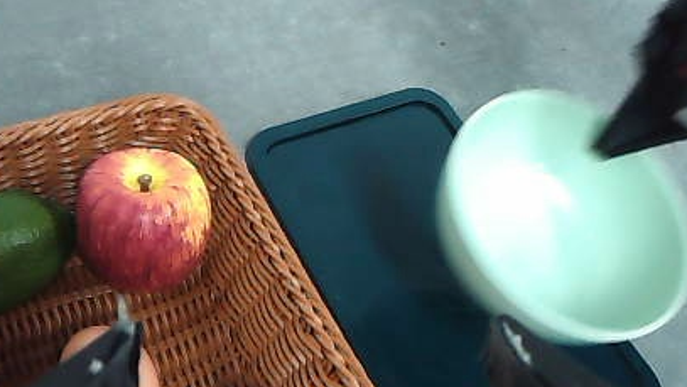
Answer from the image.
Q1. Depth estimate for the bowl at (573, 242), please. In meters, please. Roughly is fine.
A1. About 0.46 meters from the camera.

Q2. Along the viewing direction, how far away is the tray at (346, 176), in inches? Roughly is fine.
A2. Depth: 21 inches.

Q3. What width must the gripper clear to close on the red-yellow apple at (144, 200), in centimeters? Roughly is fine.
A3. Something like 7 centimeters.

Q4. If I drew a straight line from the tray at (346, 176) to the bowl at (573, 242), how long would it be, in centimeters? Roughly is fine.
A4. Somewhere around 15 centimeters.

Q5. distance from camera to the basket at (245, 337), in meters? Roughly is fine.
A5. 0.42 meters.

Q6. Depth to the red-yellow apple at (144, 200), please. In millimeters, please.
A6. That's 385 millimeters.

